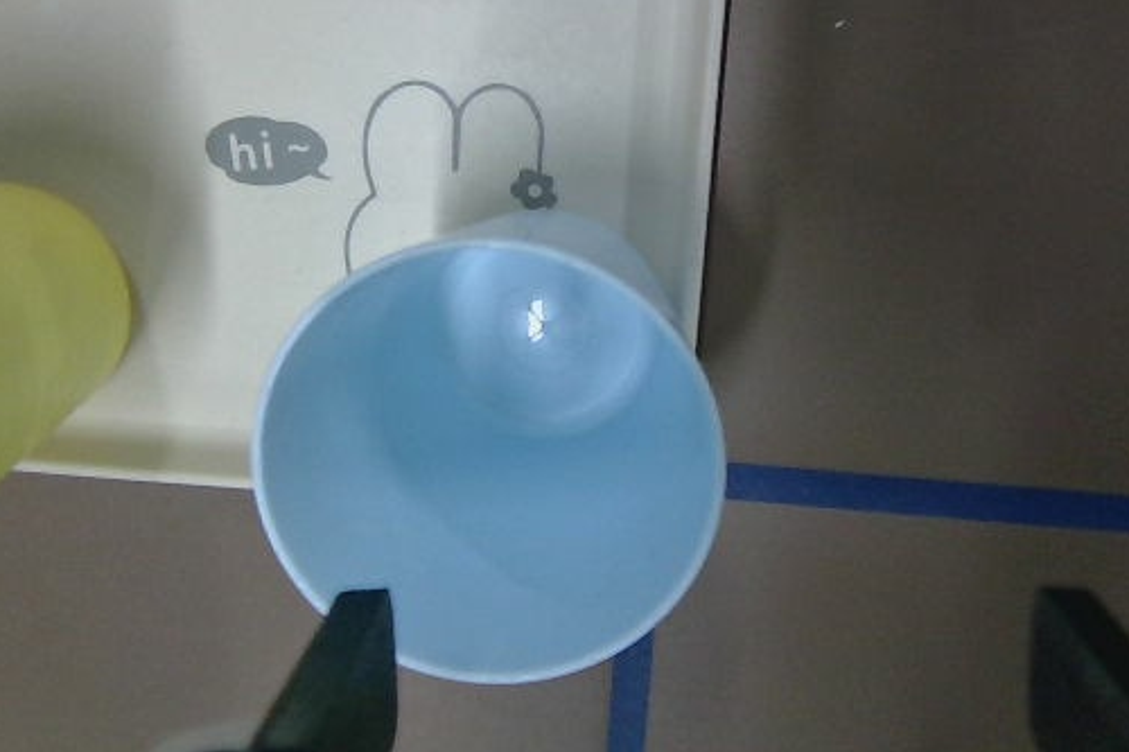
Which would be the incorrect pick if the instruction was 'take the one on the left in this view', the speech bubble near (258, 150) or the light blue cup near (488, 434)? the light blue cup
Supposing the image were spun a quarter turn twice, would the speech bubble near (258, 150) lie to the left or right of the light blue cup near (488, 434)? right
